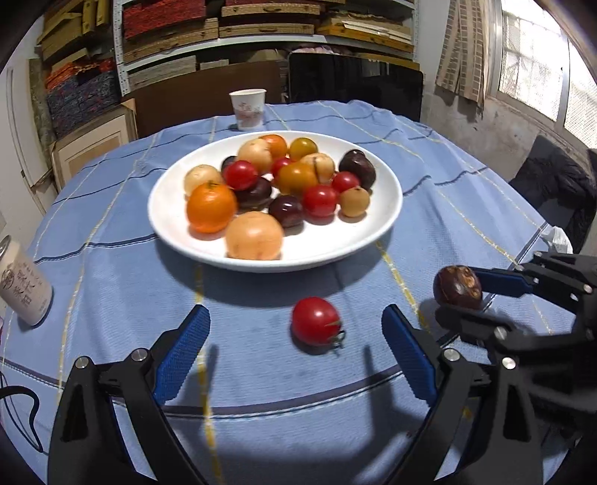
width of the red cherry tomato at pixel (316, 324) (millimeters) ... 29
camera depth of the paper cup at pixel (247, 102) (millimeters) ... 372
farther object (the red cherry tomato at pixel (316, 324) | the white plate) ... white plate
est. distance the red cherry tomato at pixel (316, 324) to the white plate at pixel (318, 244) (millimeters) ... 78
